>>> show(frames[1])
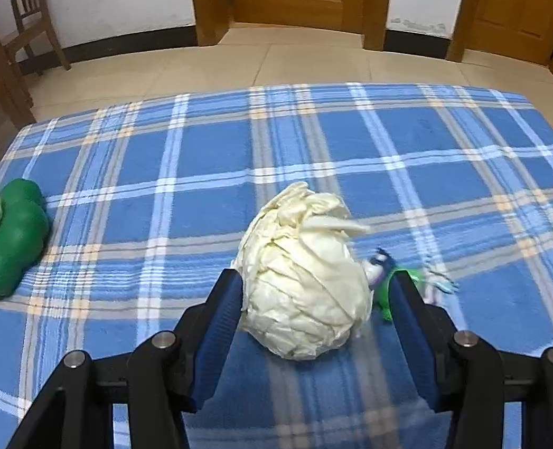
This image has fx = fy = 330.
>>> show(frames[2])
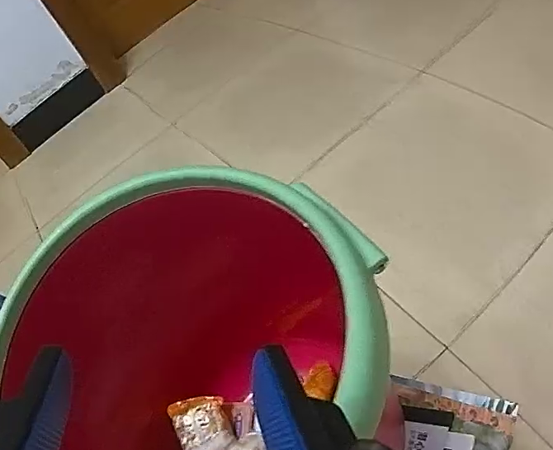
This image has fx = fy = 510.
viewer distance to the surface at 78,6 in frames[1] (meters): 1.34
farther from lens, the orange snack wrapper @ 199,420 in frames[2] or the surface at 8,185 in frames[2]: surface at 8,185 in frames[2]
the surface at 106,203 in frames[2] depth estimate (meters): 0.31
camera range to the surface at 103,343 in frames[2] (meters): 0.35
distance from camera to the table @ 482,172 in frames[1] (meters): 0.19
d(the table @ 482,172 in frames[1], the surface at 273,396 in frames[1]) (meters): 0.20
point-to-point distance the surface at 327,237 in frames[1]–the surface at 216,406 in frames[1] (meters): 0.09
